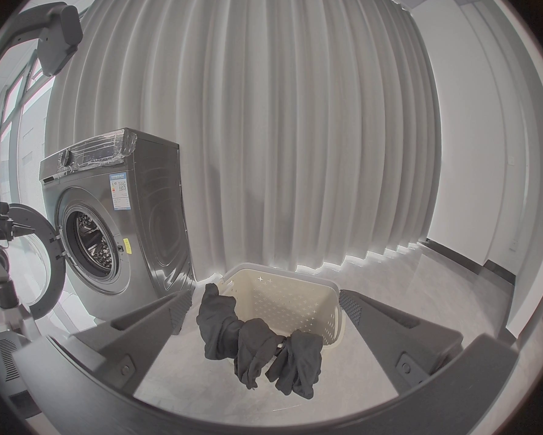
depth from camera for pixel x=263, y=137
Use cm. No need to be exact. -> 76 centimeters
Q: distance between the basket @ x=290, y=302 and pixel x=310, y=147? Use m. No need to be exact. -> 0.79 meters
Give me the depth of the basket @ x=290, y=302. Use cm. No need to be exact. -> 57 centimeters
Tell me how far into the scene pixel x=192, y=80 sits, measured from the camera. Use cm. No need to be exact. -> 60 centimeters
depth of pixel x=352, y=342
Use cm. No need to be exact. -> 55 centimeters
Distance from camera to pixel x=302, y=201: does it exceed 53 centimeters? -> yep
